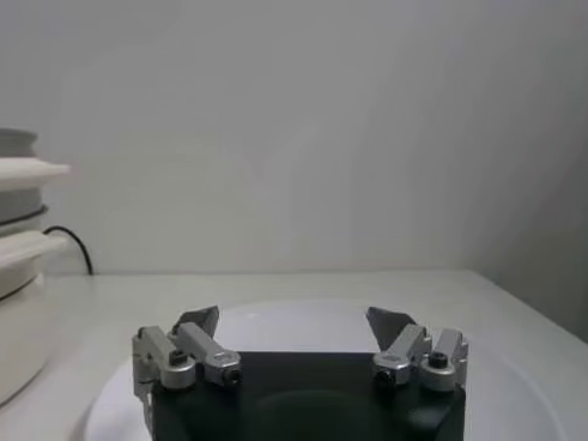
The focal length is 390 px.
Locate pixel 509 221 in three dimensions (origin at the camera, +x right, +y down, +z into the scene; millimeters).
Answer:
(341, 1, 634)

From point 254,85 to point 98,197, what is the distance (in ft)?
1.015

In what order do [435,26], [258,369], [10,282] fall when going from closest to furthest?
[258,369] < [10,282] < [435,26]

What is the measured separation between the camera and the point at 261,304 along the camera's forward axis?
444mm

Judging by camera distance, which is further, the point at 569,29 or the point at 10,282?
the point at 569,29

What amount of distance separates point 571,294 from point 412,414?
676mm

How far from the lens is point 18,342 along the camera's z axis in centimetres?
31.6

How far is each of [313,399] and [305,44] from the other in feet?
1.799

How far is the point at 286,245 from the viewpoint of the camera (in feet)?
2.095

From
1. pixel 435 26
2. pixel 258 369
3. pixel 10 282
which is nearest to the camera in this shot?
pixel 258 369

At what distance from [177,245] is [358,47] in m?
0.415

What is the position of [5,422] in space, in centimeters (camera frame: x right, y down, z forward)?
(-22.4, 15.6, 29.0)

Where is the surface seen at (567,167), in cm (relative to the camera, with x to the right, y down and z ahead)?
(41.9, -8.2, 61.8)

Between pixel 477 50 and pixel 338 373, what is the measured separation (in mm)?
583

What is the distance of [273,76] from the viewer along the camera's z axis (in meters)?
0.589

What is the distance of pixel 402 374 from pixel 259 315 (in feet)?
0.983

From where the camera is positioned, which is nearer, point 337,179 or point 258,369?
point 258,369

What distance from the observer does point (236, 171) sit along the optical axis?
616mm

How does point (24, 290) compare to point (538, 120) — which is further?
point (538, 120)

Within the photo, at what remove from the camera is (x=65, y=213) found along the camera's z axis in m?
0.632

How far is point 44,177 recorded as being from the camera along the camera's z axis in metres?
0.301

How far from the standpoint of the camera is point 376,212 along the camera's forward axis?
62.9cm

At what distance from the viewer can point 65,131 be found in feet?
2.011
